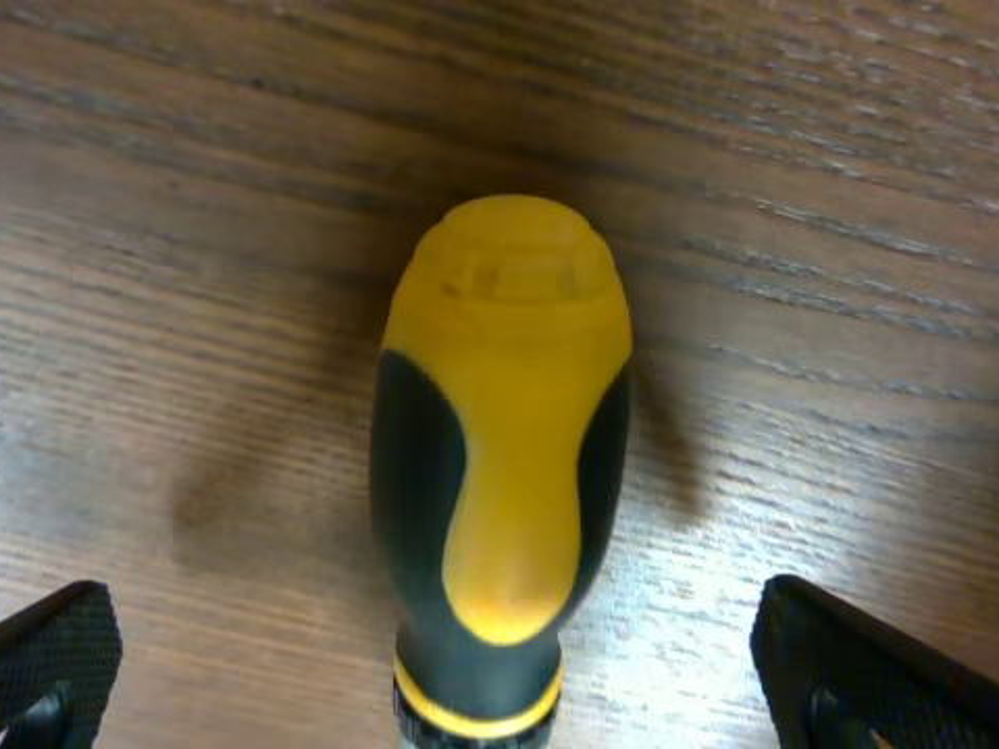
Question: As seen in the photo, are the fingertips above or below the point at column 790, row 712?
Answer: Above

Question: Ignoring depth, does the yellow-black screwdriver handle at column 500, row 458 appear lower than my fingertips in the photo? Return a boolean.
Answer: False

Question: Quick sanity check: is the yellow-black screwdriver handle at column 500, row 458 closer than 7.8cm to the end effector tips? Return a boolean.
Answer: True

